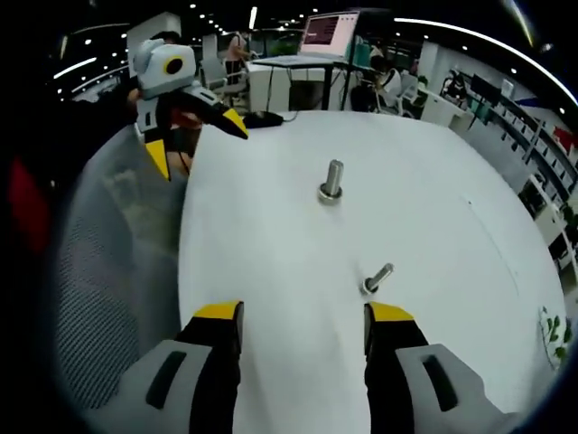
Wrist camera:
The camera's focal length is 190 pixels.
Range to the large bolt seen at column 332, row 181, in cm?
25.6 cm.
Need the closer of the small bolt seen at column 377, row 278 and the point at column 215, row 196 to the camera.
The small bolt seen at column 377, row 278.
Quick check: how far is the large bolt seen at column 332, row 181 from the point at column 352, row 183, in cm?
8.1 cm.
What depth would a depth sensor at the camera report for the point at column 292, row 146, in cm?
39.3 cm.
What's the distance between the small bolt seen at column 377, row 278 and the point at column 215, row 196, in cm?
25.9 cm.
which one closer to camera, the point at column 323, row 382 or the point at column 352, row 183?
The point at column 323, row 382.
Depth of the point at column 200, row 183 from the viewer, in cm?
30.9 cm.
